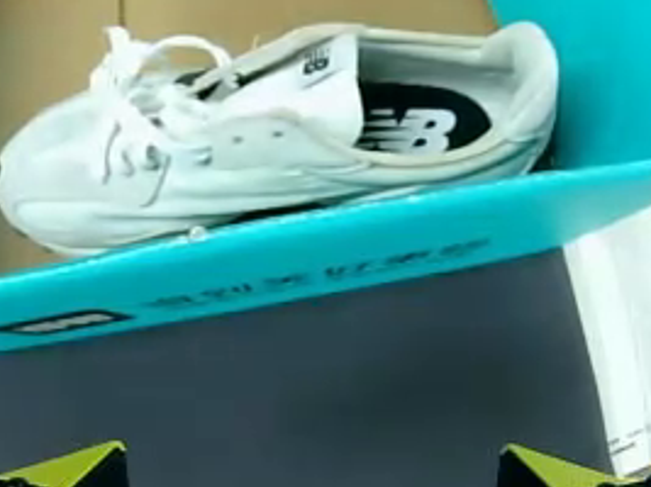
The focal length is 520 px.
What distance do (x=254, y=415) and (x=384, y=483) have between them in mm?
82

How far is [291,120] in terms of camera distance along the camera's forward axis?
0.177m

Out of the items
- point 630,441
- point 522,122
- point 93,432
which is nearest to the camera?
point 522,122

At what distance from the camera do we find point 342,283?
25.1cm

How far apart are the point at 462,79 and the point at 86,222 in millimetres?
196

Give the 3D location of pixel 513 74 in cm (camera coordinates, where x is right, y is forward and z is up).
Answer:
(8.4, 21.3, 7.7)

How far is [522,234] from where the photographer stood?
216 millimetres

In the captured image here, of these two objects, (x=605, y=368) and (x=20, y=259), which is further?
(x=605, y=368)

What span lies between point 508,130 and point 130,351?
0.751 feet

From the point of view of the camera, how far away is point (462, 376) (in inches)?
11.02

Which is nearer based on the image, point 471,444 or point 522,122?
point 522,122

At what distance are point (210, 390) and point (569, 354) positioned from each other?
213 mm

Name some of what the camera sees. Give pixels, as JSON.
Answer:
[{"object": "teal box", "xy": [242, 295]}]

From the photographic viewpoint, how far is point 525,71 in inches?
7.63

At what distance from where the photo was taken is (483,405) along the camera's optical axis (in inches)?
10.89

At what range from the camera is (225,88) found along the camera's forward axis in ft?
0.700

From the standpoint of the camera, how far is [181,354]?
278 mm

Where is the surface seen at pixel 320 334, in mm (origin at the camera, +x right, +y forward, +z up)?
(-3, 283, -50)
